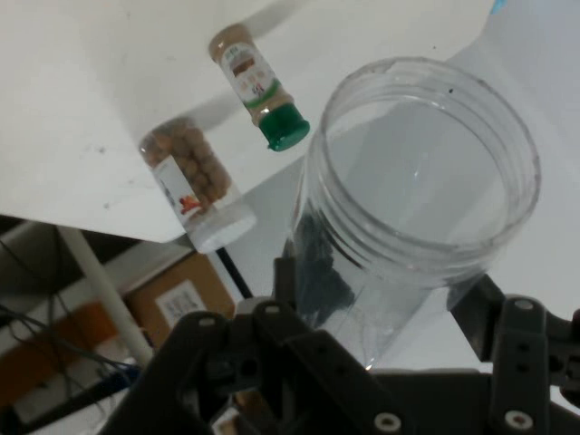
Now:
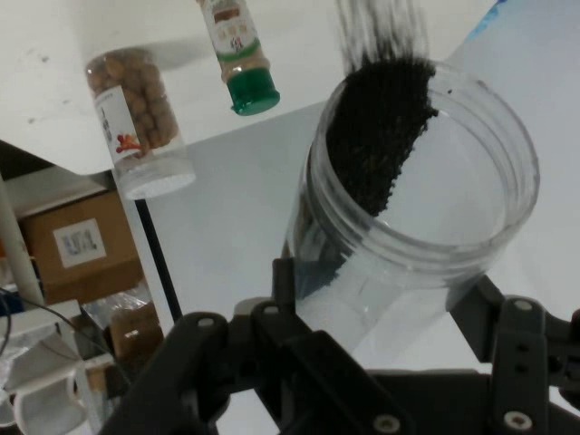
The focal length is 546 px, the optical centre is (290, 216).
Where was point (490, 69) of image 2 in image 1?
[528, 34]
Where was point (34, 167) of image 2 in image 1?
[125, 246]
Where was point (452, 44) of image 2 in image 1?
[478, 23]
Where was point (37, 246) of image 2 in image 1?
[145, 317]
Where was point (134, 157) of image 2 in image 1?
[198, 214]
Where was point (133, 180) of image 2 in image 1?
[202, 235]
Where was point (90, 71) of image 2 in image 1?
[143, 149]
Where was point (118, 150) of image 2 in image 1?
[182, 212]
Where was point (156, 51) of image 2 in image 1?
[194, 115]
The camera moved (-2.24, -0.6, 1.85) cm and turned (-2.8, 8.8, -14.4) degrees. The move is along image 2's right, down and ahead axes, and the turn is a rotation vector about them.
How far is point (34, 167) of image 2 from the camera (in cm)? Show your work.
Same point in image 1: (125, 246)
Lens distortion: small
With the camera's turn undone = (125, 246) rotated by (2.8, -8.8, 14.4) degrees = (30, 165)
Disparity in x = 30 − 34 = -4 px, too small to triangulate
Depth ≈ 121.2 cm
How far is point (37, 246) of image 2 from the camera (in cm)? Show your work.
Same point in image 1: (145, 317)
Lens distortion: small
With the camera's turn undone = (145, 317) rotated by (2.8, -8.8, 14.4) degrees = (34, 243)
Disparity in x = 34 − 37 = -3 px, too small to triangulate
Depth ≈ 131.9 cm
